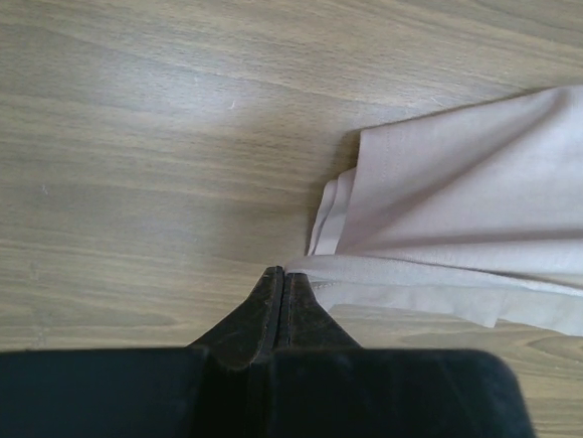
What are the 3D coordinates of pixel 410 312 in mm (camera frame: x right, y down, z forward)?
(79, 62, 257)

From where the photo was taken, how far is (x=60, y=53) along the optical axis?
0.20m

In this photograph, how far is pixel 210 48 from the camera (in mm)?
211

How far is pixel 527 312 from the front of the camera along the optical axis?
0.851 ft

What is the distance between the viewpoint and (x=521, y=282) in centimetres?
24.0

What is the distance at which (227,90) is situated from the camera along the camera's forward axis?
0.708 ft

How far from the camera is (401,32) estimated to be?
8.59 inches

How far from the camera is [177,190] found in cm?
22.5

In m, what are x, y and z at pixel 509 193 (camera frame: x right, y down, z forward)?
(0.132, -0.015, 0.235)

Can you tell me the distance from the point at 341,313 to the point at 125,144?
6.41 inches

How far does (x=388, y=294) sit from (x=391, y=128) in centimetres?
10.1

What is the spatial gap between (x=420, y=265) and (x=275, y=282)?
13.0 centimetres

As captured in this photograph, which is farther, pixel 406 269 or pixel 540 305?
pixel 540 305

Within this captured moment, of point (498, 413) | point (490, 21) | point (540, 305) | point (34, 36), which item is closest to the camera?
point (498, 413)

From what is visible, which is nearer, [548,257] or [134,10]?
[134,10]

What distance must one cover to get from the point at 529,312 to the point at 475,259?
7.1 cm

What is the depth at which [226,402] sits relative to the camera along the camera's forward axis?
48 mm

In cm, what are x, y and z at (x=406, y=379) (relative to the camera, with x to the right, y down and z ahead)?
(0.9, 1.3, 3.1)

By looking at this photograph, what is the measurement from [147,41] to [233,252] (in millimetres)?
122

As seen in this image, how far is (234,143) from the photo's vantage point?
0.22m

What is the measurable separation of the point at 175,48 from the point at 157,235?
3.99 inches

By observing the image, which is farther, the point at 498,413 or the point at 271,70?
the point at 271,70

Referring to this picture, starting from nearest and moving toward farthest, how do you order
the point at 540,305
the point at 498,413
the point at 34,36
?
the point at 498,413
the point at 34,36
the point at 540,305
